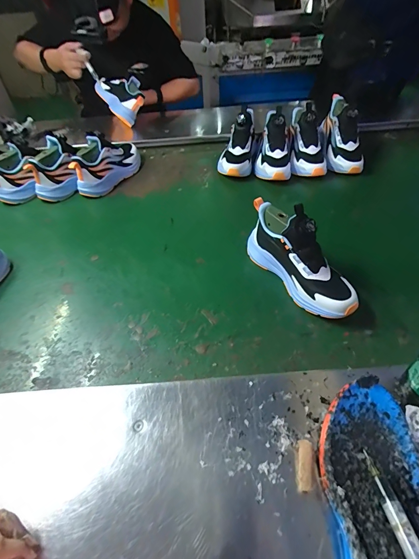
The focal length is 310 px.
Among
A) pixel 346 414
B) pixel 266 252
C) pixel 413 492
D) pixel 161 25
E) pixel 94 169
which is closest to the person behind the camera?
pixel 413 492

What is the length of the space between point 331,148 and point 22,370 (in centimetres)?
88.1

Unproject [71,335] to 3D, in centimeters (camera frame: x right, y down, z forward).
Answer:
(-23.4, 9.5, 52.1)

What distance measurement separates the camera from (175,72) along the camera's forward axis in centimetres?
112.5

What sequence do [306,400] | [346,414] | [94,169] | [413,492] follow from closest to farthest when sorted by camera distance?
[413,492], [346,414], [306,400], [94,169]

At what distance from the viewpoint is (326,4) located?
4.367 ft

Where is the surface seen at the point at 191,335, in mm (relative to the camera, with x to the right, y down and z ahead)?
(-30, 93, 512)

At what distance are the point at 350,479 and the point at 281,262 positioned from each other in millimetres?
334

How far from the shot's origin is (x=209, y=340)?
0.502 m

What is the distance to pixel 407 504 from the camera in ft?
0.996

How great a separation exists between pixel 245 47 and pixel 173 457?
162.4cm

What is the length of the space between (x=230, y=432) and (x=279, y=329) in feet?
0.628

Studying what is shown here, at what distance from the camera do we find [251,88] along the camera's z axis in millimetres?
1518

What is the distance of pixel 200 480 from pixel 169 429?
68mm

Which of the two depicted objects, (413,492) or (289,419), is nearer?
(413,492)

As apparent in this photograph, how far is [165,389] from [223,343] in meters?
0.123

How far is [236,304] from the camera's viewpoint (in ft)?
1.808

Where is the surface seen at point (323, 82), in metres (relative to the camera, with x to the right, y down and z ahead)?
(0.423, -0.729, 1.138)

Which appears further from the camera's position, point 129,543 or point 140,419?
point 140,419

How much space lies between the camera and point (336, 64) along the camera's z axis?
1080 mm

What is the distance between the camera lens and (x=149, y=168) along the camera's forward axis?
895 millimetres

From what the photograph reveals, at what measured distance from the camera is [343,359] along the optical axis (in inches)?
18.62

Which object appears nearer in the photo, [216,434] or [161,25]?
[216,434]
